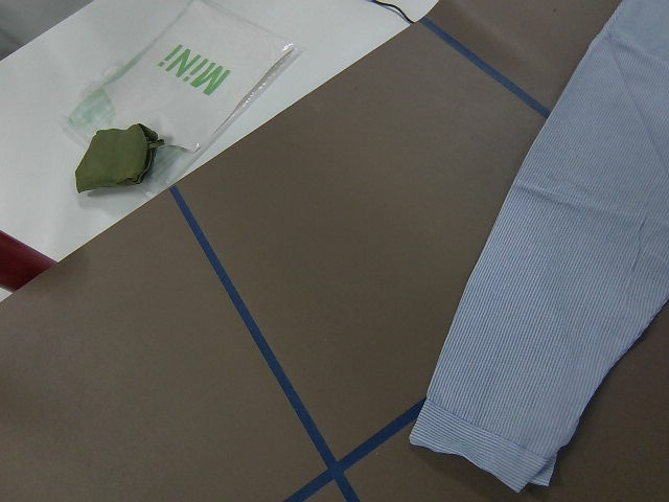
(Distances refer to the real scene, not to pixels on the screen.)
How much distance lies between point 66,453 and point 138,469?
3.46 inches

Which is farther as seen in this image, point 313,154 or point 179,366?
point 313,154

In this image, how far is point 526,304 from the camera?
1.491ft

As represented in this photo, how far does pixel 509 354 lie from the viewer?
44.3 cm

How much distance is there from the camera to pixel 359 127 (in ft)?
1.961

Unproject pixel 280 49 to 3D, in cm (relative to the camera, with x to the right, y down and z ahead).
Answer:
(-9.4, -35.3, 84.0)

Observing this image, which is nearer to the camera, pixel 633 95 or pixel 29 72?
pixel 633 95

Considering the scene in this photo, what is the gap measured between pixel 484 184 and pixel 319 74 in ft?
1.300

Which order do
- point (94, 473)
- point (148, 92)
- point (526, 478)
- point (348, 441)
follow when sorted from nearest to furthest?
point (526, 478), point (348, 441), point (94, 473), point (148, 92)

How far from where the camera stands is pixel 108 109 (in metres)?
0.879

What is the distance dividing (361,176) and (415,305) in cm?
17.2

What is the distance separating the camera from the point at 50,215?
793 millimetres

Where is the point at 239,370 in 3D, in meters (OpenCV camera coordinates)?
(-0.097, 0.119, 0.497)

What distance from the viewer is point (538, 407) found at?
0.415 metres

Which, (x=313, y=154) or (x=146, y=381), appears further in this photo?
(x=313, y=154)

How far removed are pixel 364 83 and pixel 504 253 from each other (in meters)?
0.293

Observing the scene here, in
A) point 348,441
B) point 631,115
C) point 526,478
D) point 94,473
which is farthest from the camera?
point 631,115

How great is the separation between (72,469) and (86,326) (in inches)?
6.04

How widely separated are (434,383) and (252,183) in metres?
0.320

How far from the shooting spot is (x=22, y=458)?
510 mm

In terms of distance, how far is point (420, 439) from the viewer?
0.425 m

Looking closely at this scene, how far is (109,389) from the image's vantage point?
52.2 cm

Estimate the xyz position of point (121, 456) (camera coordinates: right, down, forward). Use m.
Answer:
(-0.214, 0.203, 0.487)
